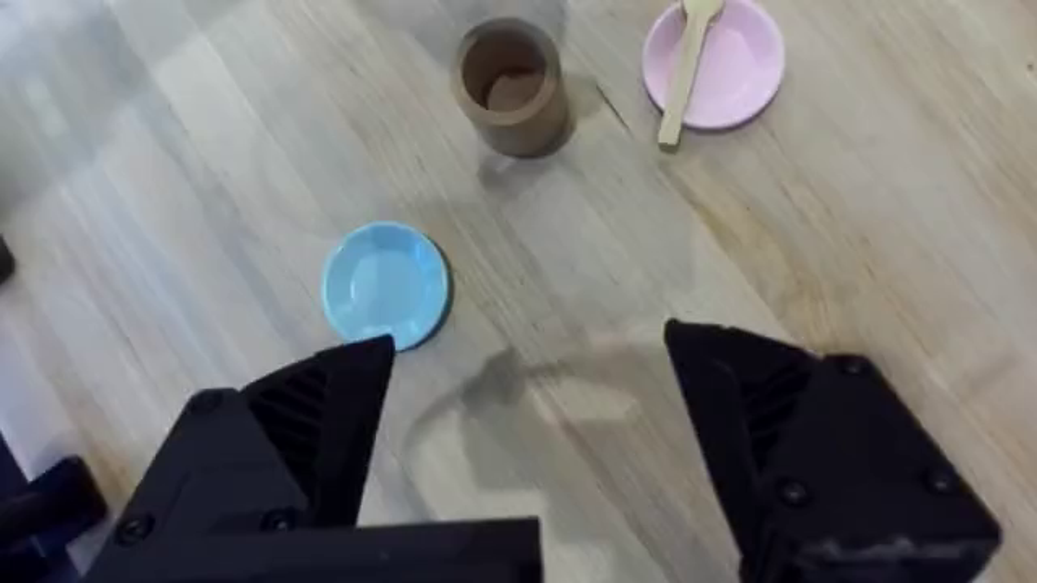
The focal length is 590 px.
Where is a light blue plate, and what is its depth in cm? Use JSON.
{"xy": [386, 285], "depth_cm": 36.3}
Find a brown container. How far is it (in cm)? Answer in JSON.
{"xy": [511, 85], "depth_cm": 35.9}
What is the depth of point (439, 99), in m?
0.370
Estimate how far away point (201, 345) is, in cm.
38.0
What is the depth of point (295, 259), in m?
0.375
